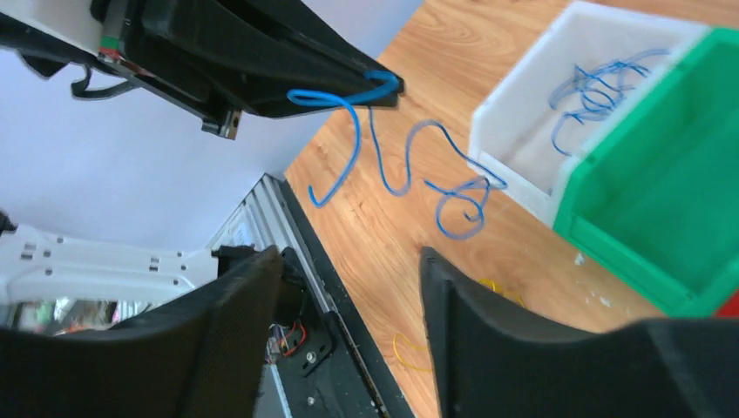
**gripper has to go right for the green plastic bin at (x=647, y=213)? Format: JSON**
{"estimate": true}

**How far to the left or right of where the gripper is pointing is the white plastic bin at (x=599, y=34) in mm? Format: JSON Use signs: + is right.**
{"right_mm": 224}

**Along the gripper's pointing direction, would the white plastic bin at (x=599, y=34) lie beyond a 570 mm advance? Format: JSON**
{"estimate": false}

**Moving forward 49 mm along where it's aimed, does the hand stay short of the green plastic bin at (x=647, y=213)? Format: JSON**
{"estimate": true}

